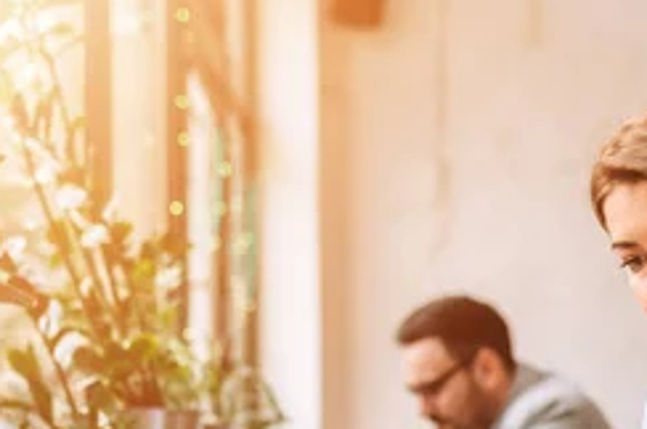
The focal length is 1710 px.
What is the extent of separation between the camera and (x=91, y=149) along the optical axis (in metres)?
2.69

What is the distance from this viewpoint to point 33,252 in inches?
104

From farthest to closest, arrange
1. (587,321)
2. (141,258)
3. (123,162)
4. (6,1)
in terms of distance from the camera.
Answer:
(587,321)
(123,162)
(141,258)
(6,1)

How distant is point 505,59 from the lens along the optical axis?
6220 mm

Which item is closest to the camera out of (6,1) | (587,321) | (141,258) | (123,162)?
(6,1)

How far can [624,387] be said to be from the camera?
603cm

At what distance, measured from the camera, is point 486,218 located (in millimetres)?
6153

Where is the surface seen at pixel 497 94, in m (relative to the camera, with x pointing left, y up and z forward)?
(-0.63, 0.44, 6.21)

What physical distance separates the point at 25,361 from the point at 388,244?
3921 millimetres

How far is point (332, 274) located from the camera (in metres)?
6.16

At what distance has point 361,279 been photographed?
6160 millimetres

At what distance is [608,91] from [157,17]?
8.25ft

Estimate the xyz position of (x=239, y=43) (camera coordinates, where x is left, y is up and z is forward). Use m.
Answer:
(0.29, 0.60, 6.02)

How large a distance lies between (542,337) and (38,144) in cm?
385

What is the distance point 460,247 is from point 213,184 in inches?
53.2

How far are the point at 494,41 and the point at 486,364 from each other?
7.71 ft

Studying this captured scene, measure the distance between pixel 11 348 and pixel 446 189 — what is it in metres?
3.96

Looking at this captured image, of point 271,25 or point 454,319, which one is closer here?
point 454,319

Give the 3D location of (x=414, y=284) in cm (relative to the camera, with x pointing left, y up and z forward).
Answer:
(-33, -25, 613)

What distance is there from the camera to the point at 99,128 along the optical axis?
3.06m

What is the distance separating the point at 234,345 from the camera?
18.1ft

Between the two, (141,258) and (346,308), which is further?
(346,308)

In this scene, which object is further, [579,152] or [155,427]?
[579,152]
